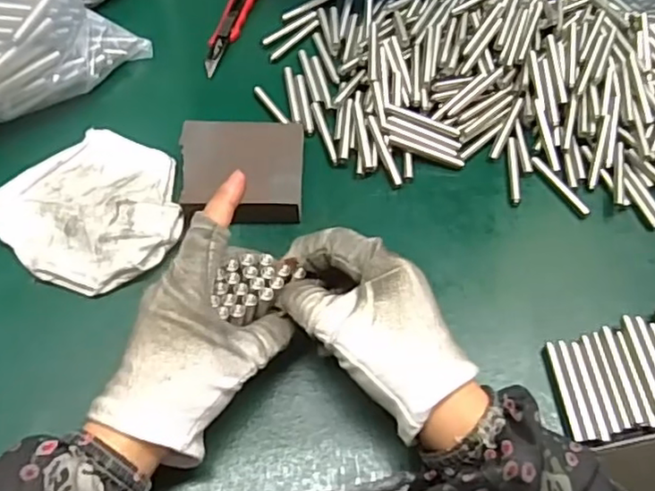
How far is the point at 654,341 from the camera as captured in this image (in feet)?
1.196

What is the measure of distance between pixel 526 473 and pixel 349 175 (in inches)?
9.31

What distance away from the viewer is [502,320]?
38.7 cm

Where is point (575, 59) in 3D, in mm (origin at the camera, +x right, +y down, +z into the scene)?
(198, -148, 456)

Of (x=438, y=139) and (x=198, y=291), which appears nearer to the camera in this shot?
(x=198, y=291)

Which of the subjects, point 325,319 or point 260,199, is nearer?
point 325,319

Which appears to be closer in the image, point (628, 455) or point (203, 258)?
point (203, 258)

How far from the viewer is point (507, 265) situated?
16.01 inches

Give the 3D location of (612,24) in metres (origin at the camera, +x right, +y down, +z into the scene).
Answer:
(0.238, -0.184, 0.471)

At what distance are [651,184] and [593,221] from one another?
0.056m

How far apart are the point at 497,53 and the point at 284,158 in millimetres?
202

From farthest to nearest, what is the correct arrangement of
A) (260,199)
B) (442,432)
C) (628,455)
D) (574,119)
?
(628,455), (574,119), (260,199), (442,432)

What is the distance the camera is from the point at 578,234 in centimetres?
41.8

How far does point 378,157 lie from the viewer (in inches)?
17.27

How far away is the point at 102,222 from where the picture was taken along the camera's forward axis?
15.68 inches

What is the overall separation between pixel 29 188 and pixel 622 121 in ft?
1.389

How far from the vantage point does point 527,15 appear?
1.596 ft

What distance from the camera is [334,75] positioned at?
482mm

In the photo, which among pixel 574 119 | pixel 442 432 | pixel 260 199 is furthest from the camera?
pixel 574 119

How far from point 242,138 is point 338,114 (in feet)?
0.261

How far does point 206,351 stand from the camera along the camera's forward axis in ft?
1.036

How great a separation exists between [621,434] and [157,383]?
0.831 ft

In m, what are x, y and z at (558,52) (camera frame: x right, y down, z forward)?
(0.186, -0.156, 0.461)
